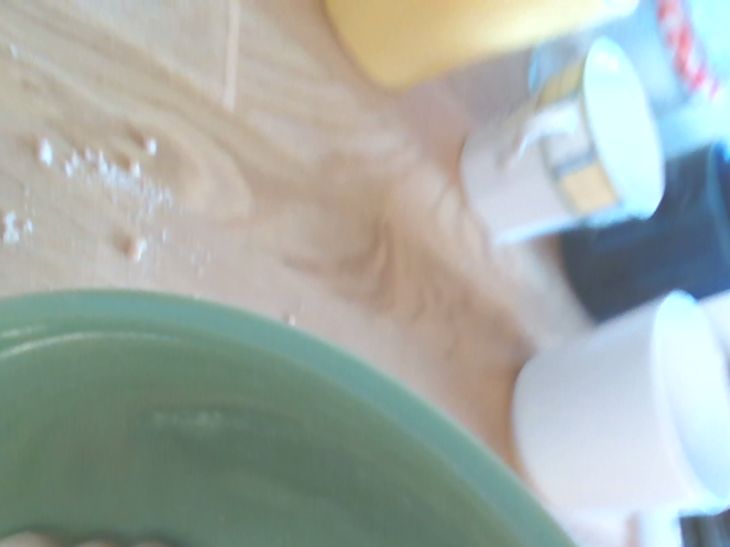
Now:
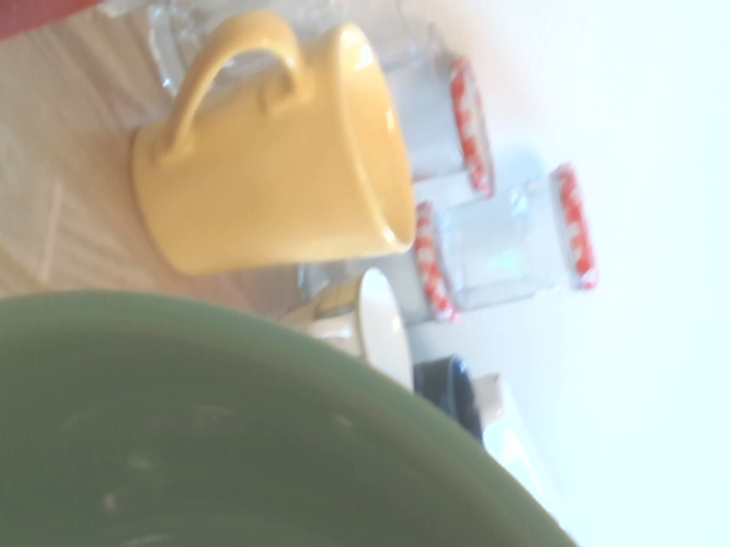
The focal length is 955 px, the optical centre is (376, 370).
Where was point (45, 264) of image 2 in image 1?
[229, 91]
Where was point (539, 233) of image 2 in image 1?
out of view
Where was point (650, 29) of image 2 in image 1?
out of view
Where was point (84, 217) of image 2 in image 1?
[267, 35]
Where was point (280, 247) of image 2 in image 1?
[483, 32]
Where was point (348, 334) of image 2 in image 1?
[577, 123]
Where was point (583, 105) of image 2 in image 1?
out of view
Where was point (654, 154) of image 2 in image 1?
out of view
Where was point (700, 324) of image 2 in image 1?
out of view
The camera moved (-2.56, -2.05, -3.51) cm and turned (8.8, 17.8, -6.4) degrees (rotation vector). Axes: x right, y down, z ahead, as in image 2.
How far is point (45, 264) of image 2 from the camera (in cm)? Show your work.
Same point in image 1: (229, 91)
Lens distortion: small
With the camera's turn undone = (229, 91) rotated by (-8.8, -17.8, 6.4) degrees = (-62, 194)
Shift in x = -62 - 45 = -107 px
Pixels from centre = -62 - 376 = -438 px
Depth = (focal length · move right - pixels from centre · move ahead) / shift = (955 · (-2.56) - (-438) · (-3.51)) / (-107) = (-2444.8 - 1537.38) / (-107) = -3982.18 / (-107) = 37.2 cm
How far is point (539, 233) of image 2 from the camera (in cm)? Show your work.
Same point in image 1: out of view, so can't triangulate
Estimated depth ≈ 69.7 cm
